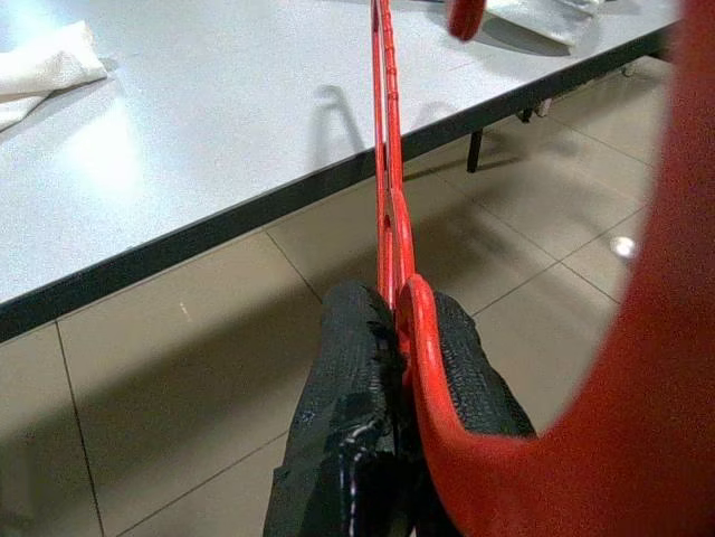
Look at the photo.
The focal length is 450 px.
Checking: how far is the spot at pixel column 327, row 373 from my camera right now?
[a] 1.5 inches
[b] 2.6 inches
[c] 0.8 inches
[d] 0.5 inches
b

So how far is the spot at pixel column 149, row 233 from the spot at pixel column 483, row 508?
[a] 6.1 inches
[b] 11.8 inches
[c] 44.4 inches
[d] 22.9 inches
a

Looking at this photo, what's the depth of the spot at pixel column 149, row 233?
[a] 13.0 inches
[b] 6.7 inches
b

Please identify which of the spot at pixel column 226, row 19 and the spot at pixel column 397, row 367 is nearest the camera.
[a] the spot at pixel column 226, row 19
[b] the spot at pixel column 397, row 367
b

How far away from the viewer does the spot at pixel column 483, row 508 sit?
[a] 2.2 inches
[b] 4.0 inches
a

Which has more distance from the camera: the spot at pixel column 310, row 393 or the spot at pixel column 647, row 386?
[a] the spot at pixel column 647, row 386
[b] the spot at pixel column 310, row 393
b

